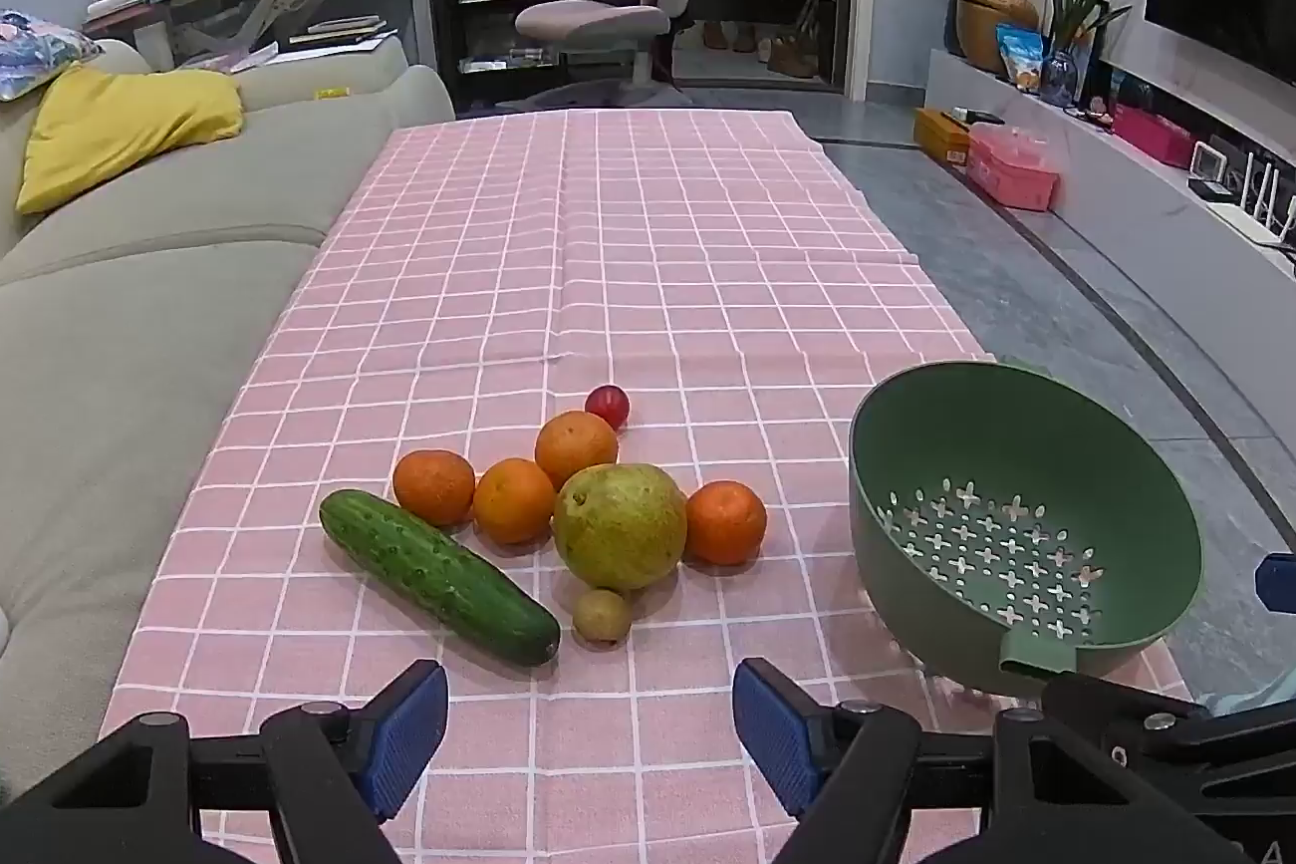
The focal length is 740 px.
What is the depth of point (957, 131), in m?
1.938
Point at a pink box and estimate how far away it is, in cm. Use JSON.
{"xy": [1008, 162], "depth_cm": 168.1}
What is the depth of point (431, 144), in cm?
94.7
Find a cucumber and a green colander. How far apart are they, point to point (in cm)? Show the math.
Cucumber: at (388, 540), depth ~ 35.6 cm
Green colander: at (1024, 536), depth ~ 38.2 cm
Gap in the image plane ~ 35.4 cm
Depth gap = 38.2 - 35.6 = 2.6 cm
Total distance = sqrt(gap in the image plane**2 + depth gap**2) = sqrt(35.4**2 + 2.6**2) = 35.5 cm
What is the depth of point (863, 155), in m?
2.044
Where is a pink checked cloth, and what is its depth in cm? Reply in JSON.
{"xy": [697, 262], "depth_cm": 62.8}
